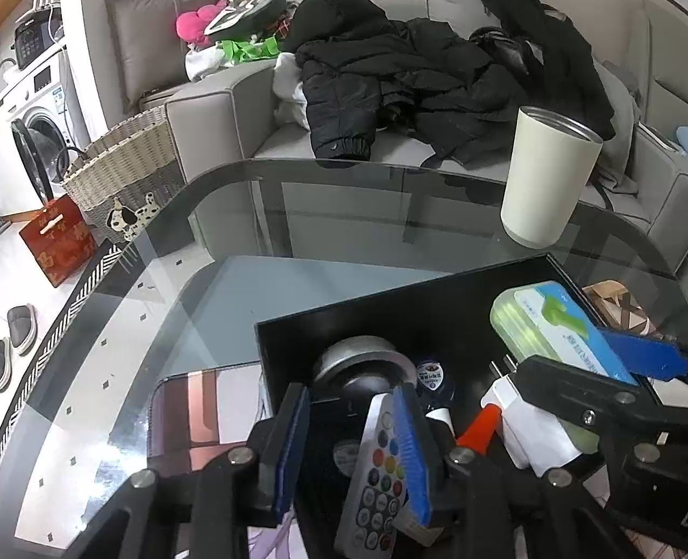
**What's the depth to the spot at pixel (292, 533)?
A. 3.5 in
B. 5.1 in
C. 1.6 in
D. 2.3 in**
B.

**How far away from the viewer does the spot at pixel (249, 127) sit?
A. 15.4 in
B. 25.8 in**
B.

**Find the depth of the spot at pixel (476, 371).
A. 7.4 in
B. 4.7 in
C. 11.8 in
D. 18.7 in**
A.

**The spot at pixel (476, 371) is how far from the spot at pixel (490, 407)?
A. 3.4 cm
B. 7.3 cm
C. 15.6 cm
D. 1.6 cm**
A.

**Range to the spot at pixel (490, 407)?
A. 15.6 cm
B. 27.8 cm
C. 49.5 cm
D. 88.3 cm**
A.

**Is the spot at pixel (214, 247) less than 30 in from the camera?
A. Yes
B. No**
A.

